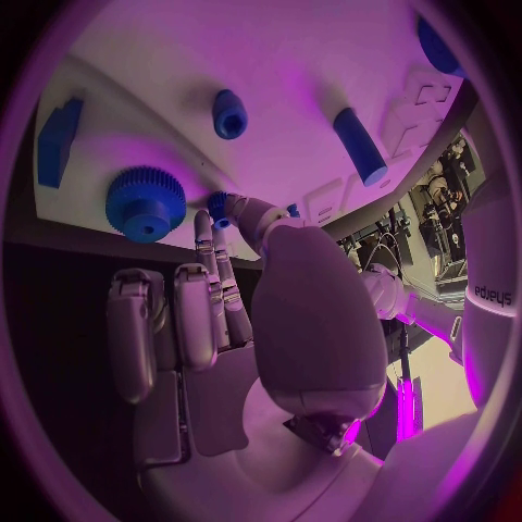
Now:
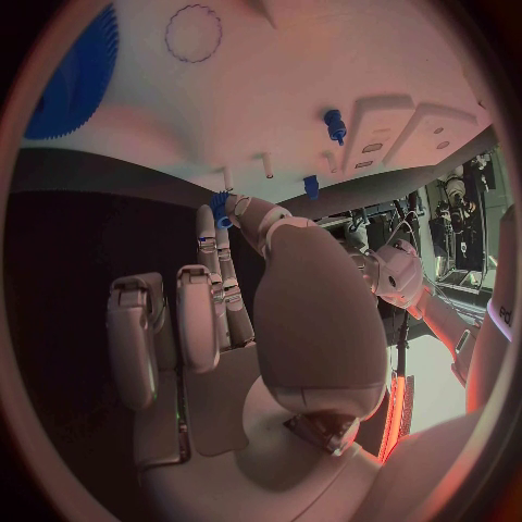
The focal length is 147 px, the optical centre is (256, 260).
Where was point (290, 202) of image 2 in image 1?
hidden
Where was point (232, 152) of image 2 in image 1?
[234, 236]
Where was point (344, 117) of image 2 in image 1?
[299, 204]
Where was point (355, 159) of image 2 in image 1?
[315, 219]
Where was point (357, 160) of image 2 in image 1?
[318, 219]
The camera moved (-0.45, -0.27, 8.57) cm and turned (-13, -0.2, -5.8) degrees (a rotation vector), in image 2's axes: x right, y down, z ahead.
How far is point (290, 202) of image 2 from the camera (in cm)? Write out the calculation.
In image 1: hidden, so can't triangulate
Depth ≈ 31.0 cm
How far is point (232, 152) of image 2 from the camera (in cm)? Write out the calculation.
In image 1: (234, 236)
Lens distortion: too large to triangulate
Depth ≈ 11.4 cm
